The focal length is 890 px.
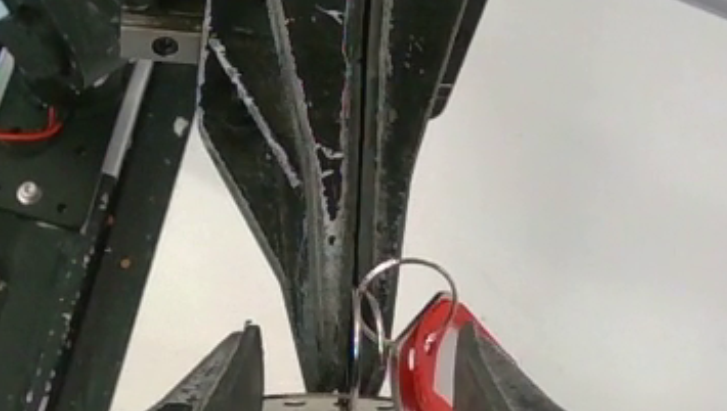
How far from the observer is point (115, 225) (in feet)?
1.87

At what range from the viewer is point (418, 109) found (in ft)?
0.53

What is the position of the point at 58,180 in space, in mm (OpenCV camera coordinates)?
(-189, -15, 547)

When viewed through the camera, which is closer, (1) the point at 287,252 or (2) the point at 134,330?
(1) the point at 287,252

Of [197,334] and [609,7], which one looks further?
[609,7]

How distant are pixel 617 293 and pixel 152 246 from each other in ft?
1.11

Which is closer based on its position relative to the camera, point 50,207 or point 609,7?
point 50,207

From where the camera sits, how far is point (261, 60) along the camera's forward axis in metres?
0.19

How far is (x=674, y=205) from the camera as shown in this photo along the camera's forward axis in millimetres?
698

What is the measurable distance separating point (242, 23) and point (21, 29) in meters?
0.32

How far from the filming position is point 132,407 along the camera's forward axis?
52.7 centimetres

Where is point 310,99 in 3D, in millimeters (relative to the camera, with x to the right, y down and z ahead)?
(-9, -18, 155)

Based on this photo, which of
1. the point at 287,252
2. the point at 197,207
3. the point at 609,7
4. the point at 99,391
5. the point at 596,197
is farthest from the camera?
the point at 609,7

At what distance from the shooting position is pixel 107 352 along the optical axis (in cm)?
53.4

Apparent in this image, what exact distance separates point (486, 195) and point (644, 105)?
173 millimetres

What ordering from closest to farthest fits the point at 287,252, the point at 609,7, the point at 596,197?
the point at 287,252 → the point at 596,197 → the point at 609,7

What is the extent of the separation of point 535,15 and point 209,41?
56.7cm

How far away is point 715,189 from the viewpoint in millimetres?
717

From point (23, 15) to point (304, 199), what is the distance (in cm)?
34.0

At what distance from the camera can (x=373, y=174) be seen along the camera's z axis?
158 millimetres

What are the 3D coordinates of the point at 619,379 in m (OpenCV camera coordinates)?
(0.185, 0.126, 0.633)

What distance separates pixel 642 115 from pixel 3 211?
0.48 m

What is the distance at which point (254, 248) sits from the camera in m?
0.58
